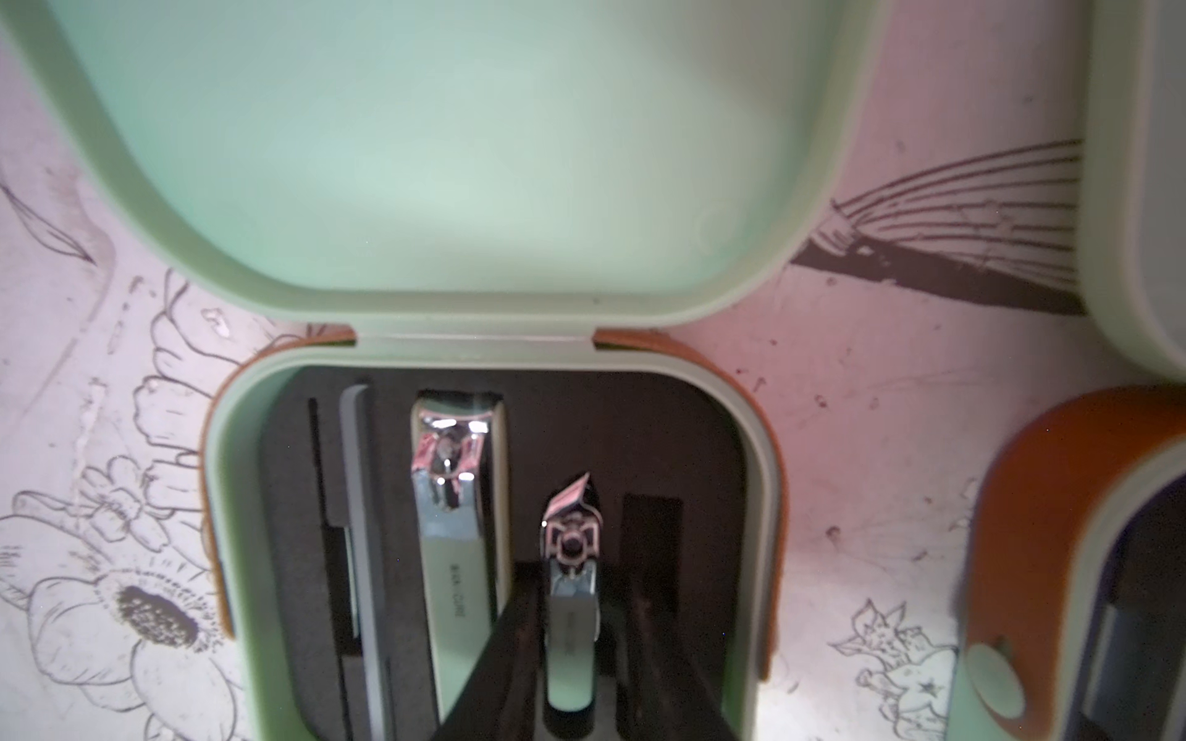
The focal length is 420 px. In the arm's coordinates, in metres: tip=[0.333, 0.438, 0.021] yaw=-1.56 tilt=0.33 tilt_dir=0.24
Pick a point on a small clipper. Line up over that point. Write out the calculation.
Small clipper: at (570, 528)
Going straight down, the gripper lands at: (586, 598)
Offset right in the image ≈ -0.003 m
Offset up in the image ≈ 0.021 m
Image right, in the arm's axes = (cos(yaw), sin(yaw)) = (cos(-1.56), sin(-1.56)) = (0.011, -1.000)
Image up, in the arm's axes = (-sin(yaw), cos(yaw)) = (1.000, 0.011)
Move = offset right · image right + offset up · image up = -0.003 · (0.011, -1.000) + 0.021 · (1.000, 0.011) = (0.021, 0.003) m
Target = tip + move = (0.333, 0.438) + (0.021, 0.003) = (0.354, 0.441) m
Length of the move = √(0.021² + 0.003²) = 0.021 m
Lined up before moving (within 0.02 m)? 0.021 ≥ 0.02, so no
